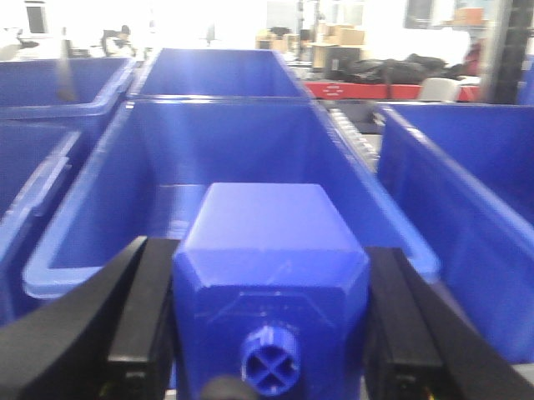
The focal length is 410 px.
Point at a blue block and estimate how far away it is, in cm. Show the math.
Position in the image: (271, 266)
Opposite edges: (174, 290), (366, 292)
Size in pixels = √((366 − 174)² + (292 − 290)²) = 192 px
True size ≈ 4.2 cm
Distance from the camera = focal length × true size / size in pixels = 410 × 4.2 / 192 = 9.0 cm
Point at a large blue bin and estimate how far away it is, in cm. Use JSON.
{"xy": [30, 83], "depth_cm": 89.0}
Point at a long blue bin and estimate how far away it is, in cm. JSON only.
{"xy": [482, 212], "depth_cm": 48.2}
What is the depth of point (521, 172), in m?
0.846
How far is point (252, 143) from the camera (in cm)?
77.6
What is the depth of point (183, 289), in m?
0.087
